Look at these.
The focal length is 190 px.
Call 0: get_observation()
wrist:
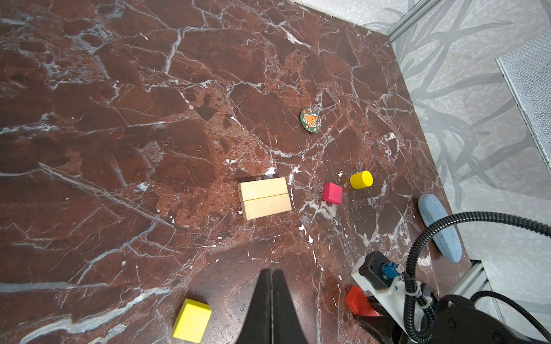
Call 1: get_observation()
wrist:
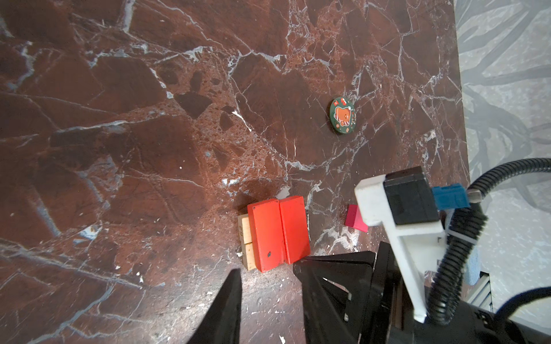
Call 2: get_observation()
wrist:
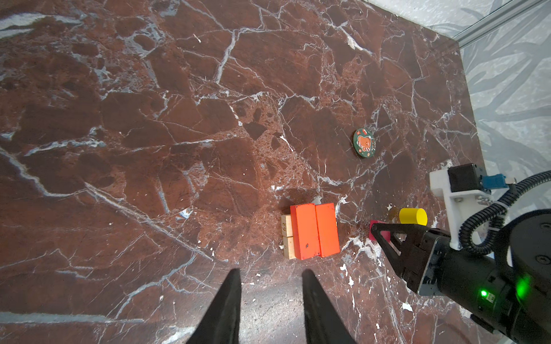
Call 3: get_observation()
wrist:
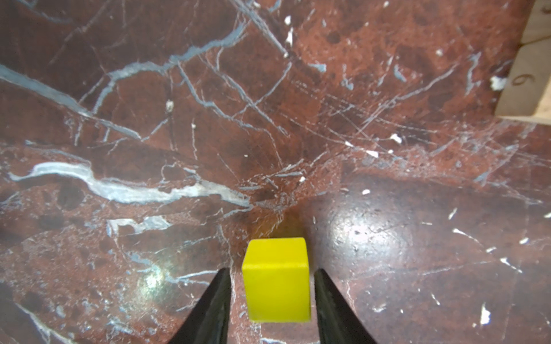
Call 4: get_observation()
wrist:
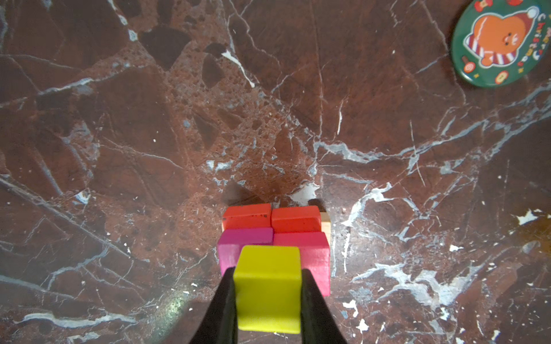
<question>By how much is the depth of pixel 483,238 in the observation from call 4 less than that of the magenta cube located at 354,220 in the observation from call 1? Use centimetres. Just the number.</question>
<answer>12.6</answer>
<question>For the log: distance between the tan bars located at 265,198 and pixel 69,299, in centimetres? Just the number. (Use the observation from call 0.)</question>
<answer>22.1</answer>
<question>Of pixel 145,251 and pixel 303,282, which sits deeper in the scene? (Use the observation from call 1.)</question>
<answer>pixel 145,251</answer>
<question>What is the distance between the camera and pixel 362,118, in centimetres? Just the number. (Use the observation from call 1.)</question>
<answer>30.2</answer>
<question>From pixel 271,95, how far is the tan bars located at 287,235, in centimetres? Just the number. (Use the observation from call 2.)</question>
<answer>18.2</answer>
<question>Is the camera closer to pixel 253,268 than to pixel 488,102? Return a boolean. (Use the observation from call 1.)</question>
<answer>True</answer>
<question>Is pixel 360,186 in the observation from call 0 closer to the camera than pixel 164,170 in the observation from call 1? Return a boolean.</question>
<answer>False</answer>
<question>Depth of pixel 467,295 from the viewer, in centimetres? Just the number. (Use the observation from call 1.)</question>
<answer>47.0</answer>
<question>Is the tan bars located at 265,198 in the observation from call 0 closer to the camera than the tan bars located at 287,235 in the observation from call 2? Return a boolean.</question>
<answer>False</answer>
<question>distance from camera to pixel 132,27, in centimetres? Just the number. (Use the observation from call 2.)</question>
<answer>21.6</answer>
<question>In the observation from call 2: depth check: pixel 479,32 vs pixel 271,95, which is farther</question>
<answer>pixel 479,32</answer>
